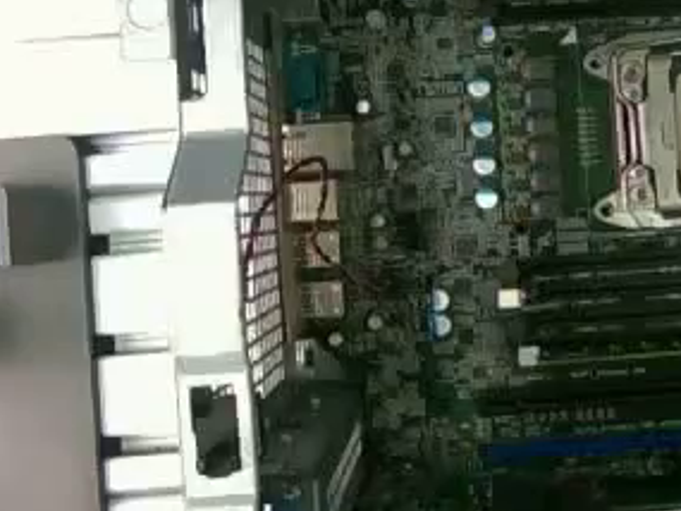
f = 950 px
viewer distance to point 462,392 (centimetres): 36
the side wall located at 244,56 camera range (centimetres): 23
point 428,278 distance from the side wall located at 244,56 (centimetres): 15
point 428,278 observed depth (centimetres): 36
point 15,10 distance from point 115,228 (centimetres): 10
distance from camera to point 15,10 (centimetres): 39
